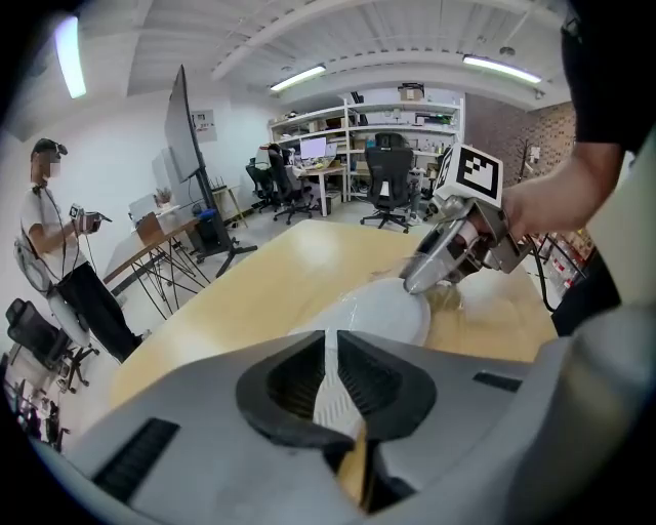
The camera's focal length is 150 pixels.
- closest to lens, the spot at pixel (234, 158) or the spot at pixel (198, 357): spot at pixel (198, 357)
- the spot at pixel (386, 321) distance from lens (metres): 0.15
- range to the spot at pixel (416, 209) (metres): 2.12
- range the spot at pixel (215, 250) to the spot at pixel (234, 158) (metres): 1.92
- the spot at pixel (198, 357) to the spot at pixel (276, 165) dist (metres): 2.33
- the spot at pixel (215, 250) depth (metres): 1.74
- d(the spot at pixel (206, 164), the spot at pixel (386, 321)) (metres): 3.19
